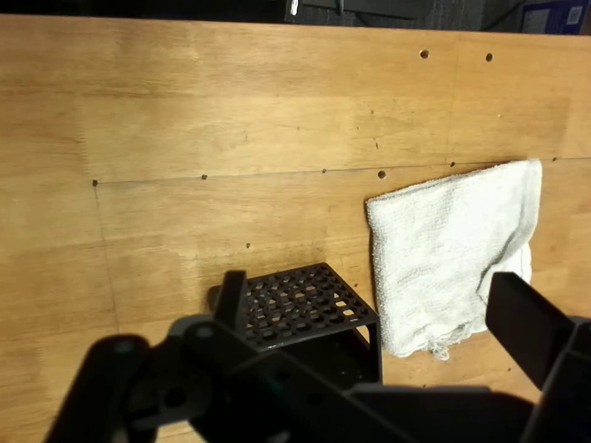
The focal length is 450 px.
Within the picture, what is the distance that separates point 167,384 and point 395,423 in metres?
0.06

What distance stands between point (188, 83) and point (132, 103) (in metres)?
0.05

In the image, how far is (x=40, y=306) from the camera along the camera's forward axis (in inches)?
17.20

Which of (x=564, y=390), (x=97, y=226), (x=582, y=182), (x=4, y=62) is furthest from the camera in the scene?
(x=582, y=182)

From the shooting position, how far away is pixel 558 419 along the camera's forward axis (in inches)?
3.04

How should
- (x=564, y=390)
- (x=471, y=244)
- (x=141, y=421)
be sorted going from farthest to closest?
(x=471, y=244) > (x=141, y=421) > (x=564, y=390)

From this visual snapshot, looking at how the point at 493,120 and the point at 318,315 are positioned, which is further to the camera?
the point at 493,120

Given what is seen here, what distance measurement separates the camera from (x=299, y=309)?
1.394 feet

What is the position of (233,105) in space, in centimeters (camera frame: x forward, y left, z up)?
(43.7, 6.1, 11.2)

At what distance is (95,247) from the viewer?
1.432ft

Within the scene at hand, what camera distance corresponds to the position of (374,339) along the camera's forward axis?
404 mm

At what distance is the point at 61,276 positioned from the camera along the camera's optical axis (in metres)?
0.43

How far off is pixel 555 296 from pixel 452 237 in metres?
0.23

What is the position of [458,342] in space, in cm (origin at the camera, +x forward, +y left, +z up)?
(58.4, -20.9, -15.5)

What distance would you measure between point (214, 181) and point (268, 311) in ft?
0.46

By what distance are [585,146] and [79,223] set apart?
59.7 cm

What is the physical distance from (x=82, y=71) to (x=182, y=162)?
11.5cm

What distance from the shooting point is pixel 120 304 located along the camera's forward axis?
18.09 inches

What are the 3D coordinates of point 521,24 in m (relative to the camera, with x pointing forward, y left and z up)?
(1.454, -0.715, 0.625)

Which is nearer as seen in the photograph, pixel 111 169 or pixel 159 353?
pixel 159 353

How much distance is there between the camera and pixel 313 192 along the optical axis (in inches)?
19.17

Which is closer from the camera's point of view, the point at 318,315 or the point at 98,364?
the point at 98,364

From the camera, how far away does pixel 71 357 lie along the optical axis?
461 mm
